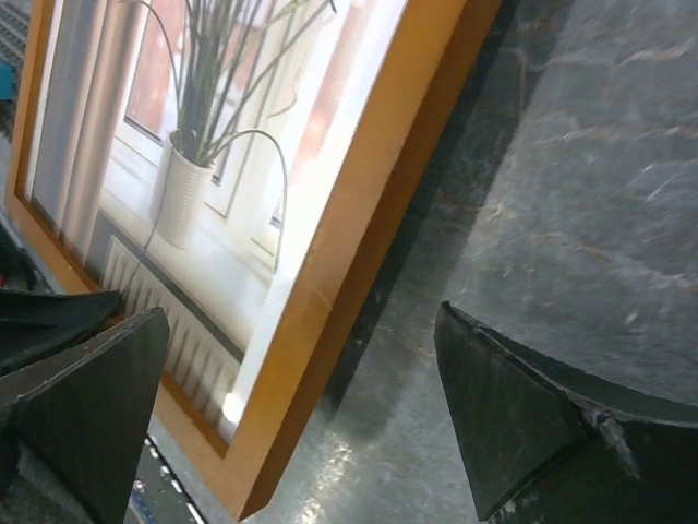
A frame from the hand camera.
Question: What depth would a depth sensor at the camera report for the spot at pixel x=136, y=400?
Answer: 118 mm.

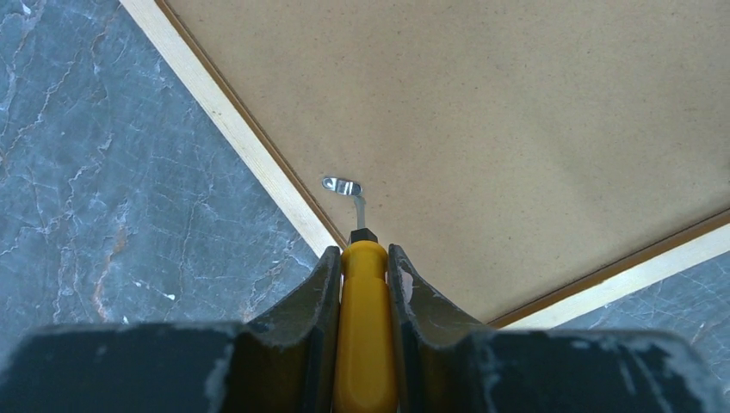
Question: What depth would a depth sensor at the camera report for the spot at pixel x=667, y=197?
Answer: 189 mm.

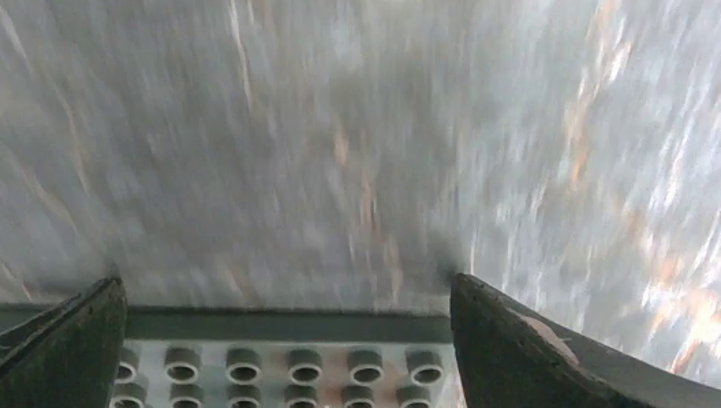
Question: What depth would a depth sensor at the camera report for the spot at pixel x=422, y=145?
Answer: 123 mm.

